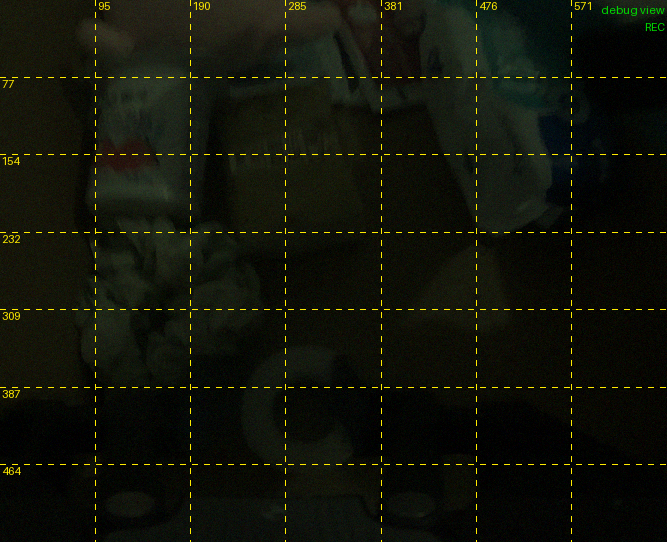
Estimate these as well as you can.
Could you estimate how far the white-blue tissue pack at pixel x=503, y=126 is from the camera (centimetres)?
~17.5 cm
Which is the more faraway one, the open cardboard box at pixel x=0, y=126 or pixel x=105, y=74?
Pixel x=105, y=74
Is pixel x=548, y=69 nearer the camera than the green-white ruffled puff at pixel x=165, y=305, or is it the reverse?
The green-white ruffled puff at pixel x=165, y=305
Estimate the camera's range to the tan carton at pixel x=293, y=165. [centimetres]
~18.9 cm
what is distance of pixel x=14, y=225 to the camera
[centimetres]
~13.3 cm
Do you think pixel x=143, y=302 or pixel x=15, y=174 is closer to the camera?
Pixel x=15, y=174
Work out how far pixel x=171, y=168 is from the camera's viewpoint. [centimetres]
~16.8 cm
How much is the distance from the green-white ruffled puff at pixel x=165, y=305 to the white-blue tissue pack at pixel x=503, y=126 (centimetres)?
~14.7 cm
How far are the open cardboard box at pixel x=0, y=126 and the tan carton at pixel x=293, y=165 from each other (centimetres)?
~11.5 cm
